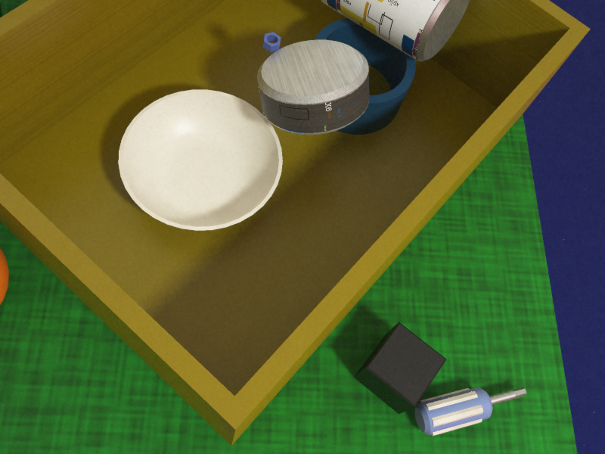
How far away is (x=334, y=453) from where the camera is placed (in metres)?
0.434

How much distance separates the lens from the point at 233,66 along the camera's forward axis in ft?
1.827

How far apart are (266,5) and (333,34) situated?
0.099 meters

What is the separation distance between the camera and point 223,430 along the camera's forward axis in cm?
37.7

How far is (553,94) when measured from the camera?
4.702 ft

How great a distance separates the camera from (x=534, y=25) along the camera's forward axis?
0.488m

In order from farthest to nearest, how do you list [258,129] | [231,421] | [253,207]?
[258,129]
[253,207]
[231,421]

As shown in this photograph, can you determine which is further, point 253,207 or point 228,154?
point 228,154

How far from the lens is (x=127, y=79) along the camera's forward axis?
53.6 cm

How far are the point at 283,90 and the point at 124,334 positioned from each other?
203 mm

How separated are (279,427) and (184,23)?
1.206ft

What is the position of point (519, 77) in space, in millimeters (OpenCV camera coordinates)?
(192, -133, 534)

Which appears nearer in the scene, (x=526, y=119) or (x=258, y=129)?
(x=258, y=129)

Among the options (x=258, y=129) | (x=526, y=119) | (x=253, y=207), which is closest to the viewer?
(x=253, y=207)

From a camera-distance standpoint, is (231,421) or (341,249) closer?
(231,421)

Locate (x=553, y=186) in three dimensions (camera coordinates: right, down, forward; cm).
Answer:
(55.5, -8.9, 132.6)

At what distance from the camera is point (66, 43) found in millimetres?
453

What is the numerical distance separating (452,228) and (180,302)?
238mm

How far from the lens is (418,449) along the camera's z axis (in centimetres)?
44.3

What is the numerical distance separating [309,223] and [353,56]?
138mm

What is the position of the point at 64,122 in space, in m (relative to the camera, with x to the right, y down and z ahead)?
(-0.202, -0.088, 0.511)

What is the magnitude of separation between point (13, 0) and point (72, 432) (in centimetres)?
39.6

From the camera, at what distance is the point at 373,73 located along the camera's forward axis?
574 mm
